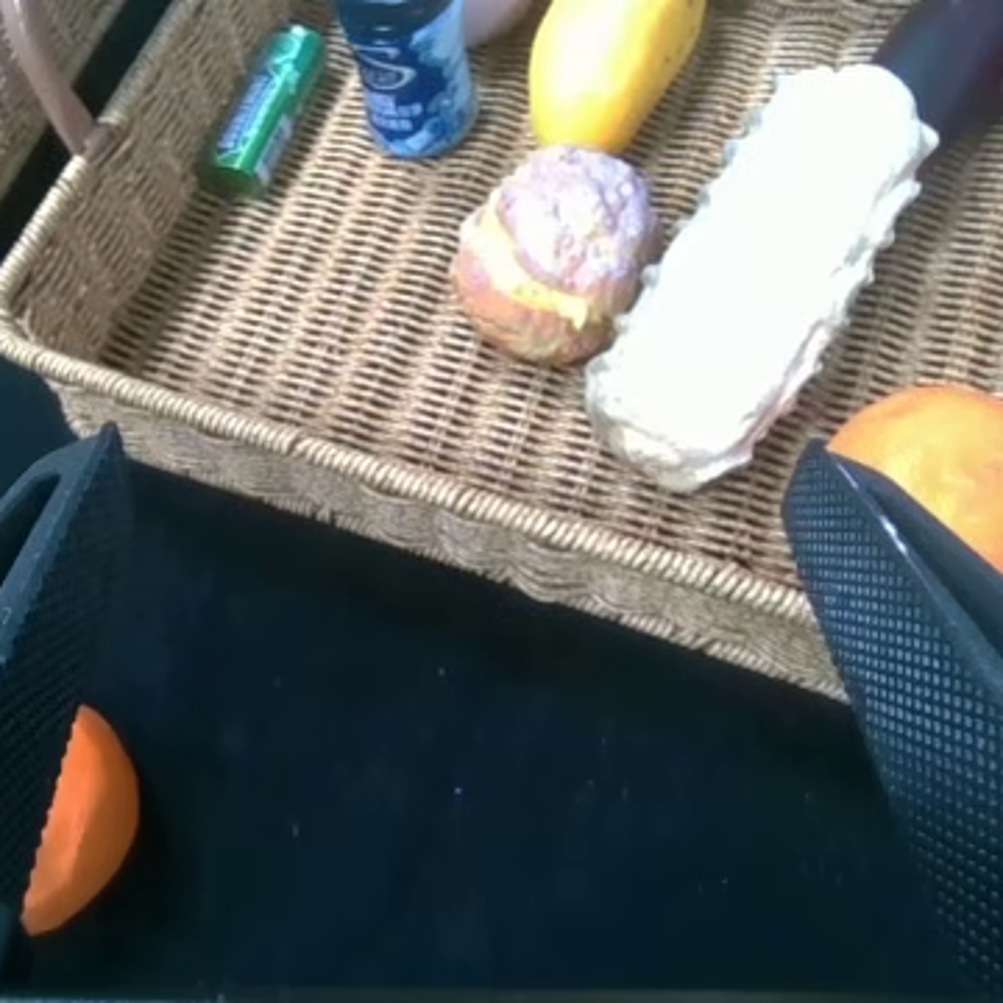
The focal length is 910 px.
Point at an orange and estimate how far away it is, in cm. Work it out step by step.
Location: (76, 820)
Edges: (62, 926), (116, 736)
Span in the image = sqrt((116 - 62)**2 + (926 - 736)**2) = 198 px
Physical span ~ 5.9 cm
Distance = focal length * physical span / span in the image = 910 * 5.9 / 198 = 27.1 cm
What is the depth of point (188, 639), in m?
0.334
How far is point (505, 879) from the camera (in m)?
0.286
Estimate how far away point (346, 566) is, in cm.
33.8
